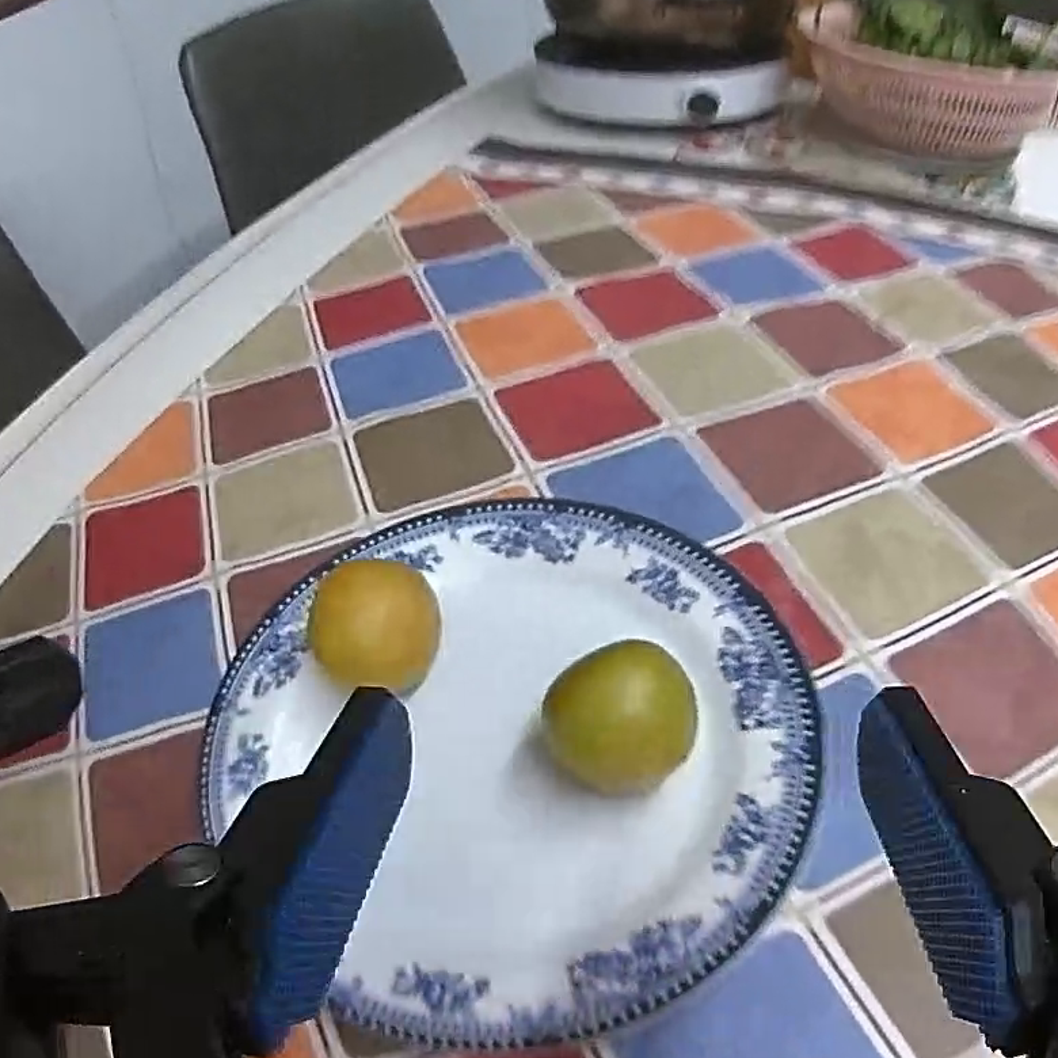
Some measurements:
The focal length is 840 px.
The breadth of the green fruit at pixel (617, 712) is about 5 cm.
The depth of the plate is 23 cm.
